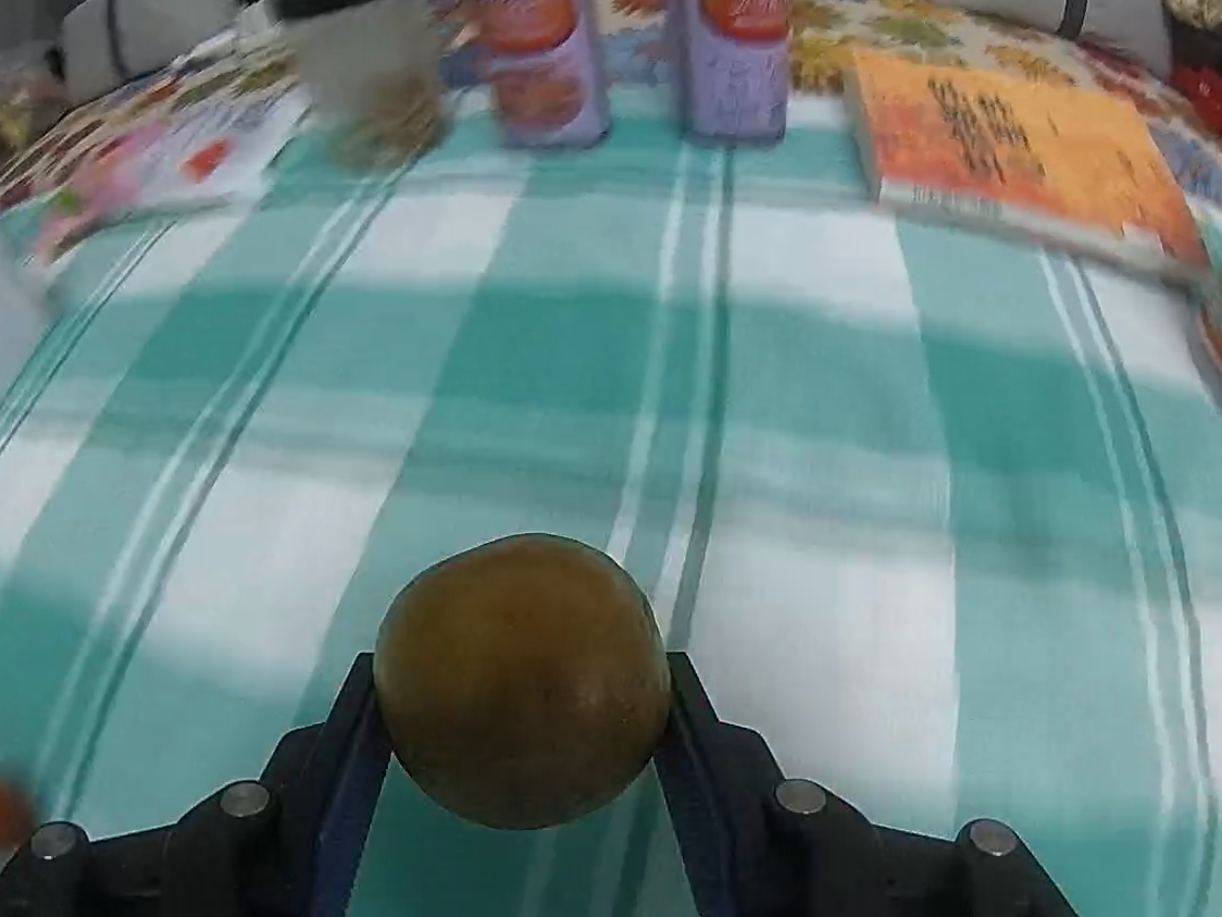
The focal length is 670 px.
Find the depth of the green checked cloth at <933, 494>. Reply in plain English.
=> The z-distance from the camera to the green checked cloth at <933, 494> is 18 centimetres.
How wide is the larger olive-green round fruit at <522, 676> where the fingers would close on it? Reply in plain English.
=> The estimated width of the larger olive-green round fruit at <522, 676> is 4 centimetres.
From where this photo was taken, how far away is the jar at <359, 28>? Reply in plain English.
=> From the lens, the jar at <359, 28> is about 28 centimetres away.
